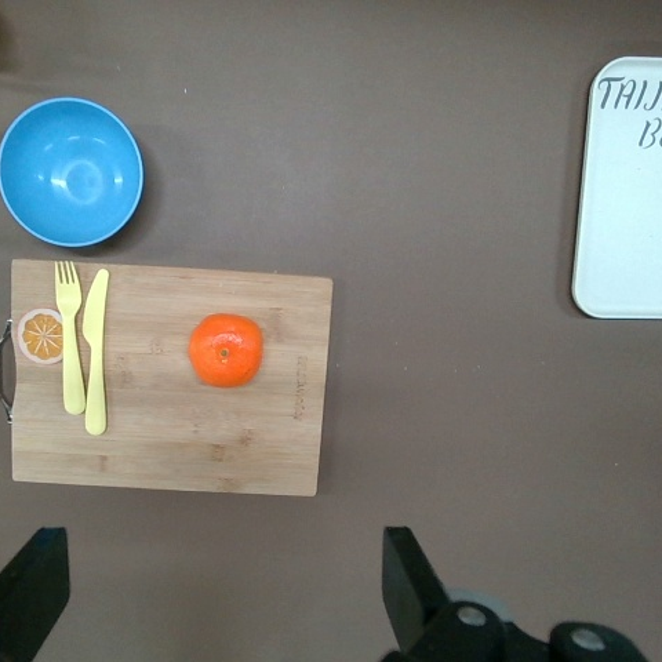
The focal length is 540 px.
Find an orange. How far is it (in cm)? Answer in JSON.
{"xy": [226, 341], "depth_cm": 50.5}
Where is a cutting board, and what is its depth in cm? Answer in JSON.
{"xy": [181, 433], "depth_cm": 56.9}
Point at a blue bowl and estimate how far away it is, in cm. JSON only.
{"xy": [68, 164], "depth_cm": 53.0}
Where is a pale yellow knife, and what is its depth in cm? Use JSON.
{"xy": [95, 306], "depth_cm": 54.6}
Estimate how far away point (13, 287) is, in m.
0.543
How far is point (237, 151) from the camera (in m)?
0.549
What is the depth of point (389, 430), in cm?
58.9
